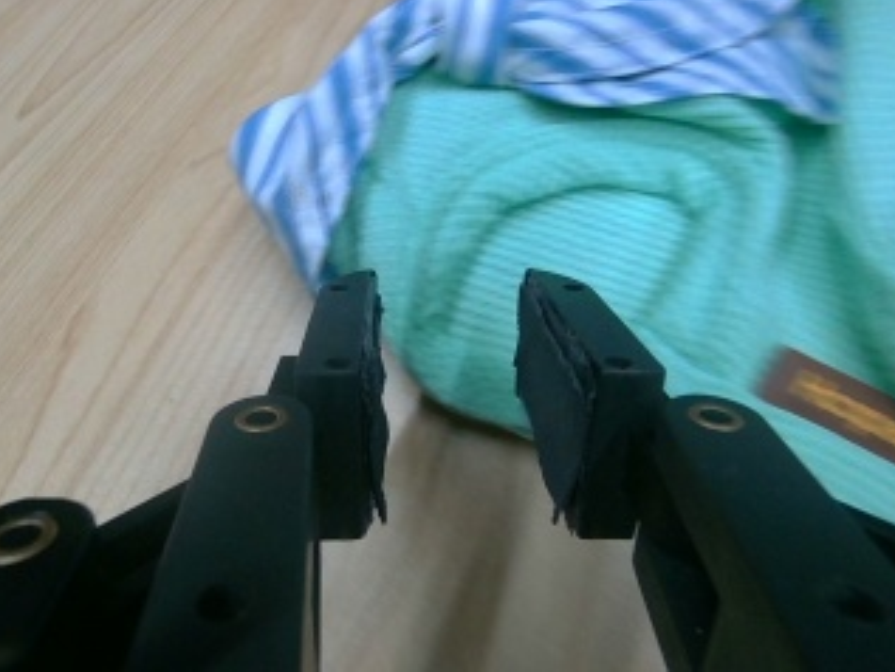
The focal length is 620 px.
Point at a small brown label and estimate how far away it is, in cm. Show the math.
Location: (856, 410)
Endpoints: (851, 442), (878, 389)
Span in pixels = sqrt((878 - 851)^2 + (442 - 389)^2) = 59 px
Actual span: about 1.0 cm
Distance = focal length * actual span / span in pixels = 620 * 1.0 / 59 = 10.5 cm
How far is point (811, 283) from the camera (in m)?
0.12
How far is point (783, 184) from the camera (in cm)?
12.3
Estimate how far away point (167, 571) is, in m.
0.05
